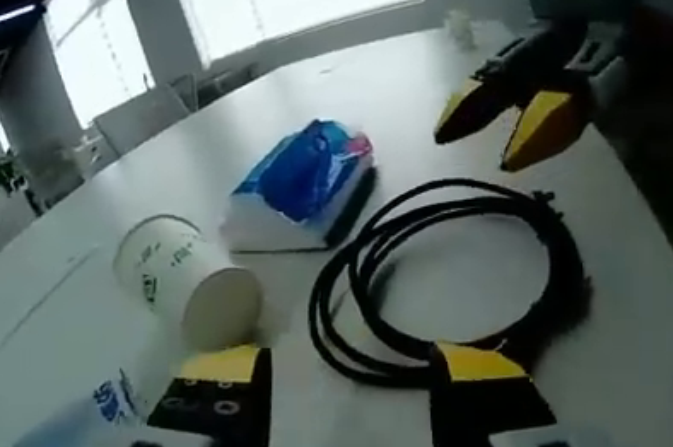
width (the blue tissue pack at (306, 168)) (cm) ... 8.5
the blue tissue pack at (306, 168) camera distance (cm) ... 28.9
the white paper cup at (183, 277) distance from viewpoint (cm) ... 16.7
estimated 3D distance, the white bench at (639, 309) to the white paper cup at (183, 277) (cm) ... 22.9
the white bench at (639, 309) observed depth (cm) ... 12.6
